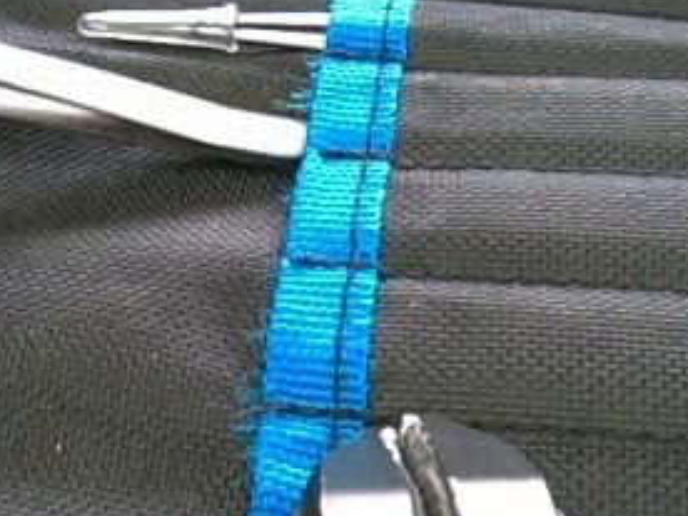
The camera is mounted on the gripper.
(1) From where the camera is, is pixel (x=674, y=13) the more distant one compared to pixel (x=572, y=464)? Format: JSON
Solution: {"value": true}
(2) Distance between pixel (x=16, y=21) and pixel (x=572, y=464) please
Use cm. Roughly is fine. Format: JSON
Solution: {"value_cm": 11}
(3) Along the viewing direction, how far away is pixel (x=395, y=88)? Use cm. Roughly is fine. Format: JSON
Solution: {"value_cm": 14}
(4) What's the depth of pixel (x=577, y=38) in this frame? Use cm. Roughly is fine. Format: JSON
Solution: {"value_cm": 15}
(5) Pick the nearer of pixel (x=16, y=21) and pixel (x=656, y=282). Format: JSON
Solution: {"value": "pixel (x=656, y=282)"}
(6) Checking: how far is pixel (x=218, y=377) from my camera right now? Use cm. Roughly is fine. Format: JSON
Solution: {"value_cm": 11}
